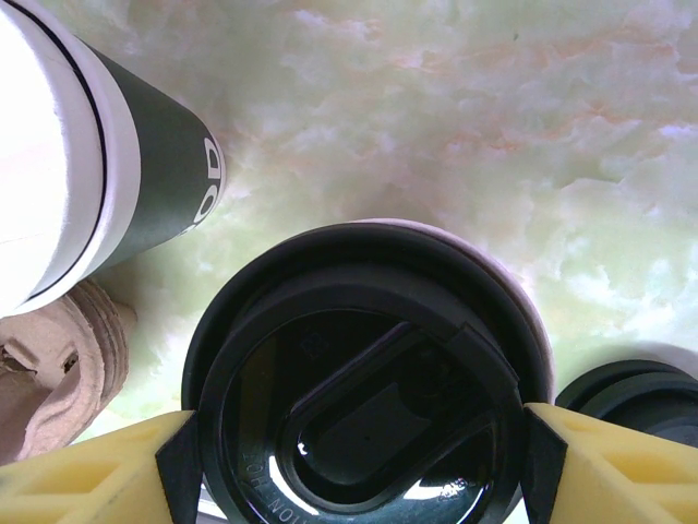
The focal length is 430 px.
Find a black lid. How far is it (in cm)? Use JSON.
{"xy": [357, 362], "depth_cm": 8.7}
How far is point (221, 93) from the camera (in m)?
0.209
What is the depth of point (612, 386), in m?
0.198
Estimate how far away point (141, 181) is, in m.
0.125
